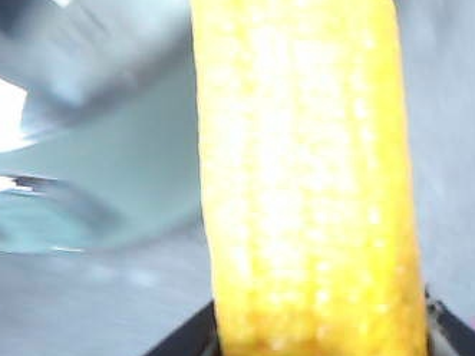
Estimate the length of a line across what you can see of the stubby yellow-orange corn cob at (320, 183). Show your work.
Actual span ≈ 3.3 cm
Opposite edges: (203, 190), (409, 178)
Apparent span = √((409 - 203)² + (190 - 178)²) = 206 px
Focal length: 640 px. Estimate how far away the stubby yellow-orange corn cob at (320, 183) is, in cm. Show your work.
Depth = focal length × actual span / apparent span = 640 × 3.3 / 206 = 10.3 cm
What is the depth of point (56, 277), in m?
0.358
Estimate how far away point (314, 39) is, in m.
0.101
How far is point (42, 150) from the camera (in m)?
0.240
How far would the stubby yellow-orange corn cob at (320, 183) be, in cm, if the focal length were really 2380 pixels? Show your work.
Depth = focal length × actual span / apparent span = 2380 × 3.3 / 206 = 38.1 cm
